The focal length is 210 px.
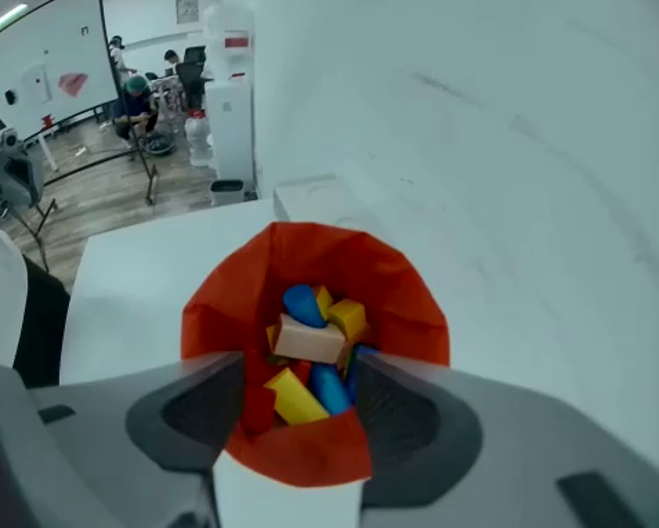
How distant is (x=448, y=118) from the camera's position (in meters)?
0.184

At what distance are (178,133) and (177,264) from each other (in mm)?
2784

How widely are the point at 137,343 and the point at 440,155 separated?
47.9 centimetres

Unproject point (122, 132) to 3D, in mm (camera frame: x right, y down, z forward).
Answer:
(-2272, -1484, 1386)

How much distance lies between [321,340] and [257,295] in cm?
7.1

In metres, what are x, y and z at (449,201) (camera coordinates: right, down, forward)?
(0.136, -0.068, 0.217)

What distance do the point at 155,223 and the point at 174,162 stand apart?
1.911 metres

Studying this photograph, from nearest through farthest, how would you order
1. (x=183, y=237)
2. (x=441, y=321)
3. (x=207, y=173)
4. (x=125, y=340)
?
(x=441, y=321), (x=125, y=340), (x=183, y=237), (x=207, y=173)

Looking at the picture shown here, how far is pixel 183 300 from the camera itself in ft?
0.930

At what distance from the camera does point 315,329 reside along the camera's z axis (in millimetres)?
185

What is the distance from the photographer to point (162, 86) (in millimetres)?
1453

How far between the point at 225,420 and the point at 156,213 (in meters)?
1.739

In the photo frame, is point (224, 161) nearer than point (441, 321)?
No

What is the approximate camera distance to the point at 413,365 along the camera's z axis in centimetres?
7.8

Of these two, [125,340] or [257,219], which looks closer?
[125,340]

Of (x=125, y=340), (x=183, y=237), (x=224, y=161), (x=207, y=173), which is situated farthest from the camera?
(x=207, y=173)

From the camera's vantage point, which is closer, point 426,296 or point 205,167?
point 426,296

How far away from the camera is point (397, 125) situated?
24.9 cm

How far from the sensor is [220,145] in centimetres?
111.8

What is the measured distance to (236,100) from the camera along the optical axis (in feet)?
3.080

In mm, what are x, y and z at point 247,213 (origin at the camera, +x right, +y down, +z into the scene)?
(-174, -109, 418)

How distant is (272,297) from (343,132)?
0.344 meters

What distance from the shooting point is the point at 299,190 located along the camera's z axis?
0.380 metres
